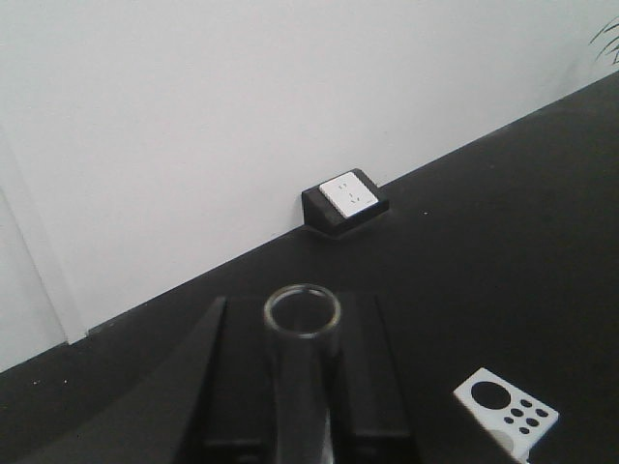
Which has the larger depth value, pixel (574, 213) or pixel (79, 186)? Format: JSON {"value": "pixel (574, 213)"}
What's the z-distance of pixel (591, 347) from the camera? (in mm) Format: JSON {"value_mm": 557}
distance camera pixel (276, 391)
(in mm) Format: JSON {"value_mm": 90}
the depth at pixel (308, 379)? (in mm) Format: JSON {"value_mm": 96}
How far off is pixel (80, 381) from pixel (79, 186)? (in mm) Format: JSON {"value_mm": 251}
Check: pixel (54, 278) nearer than 500 mm to camera? Format: JSON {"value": false}
Quick sanity check: pixel (80, 381) more than 1000 mm out from the camera? Format: JSON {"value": false}
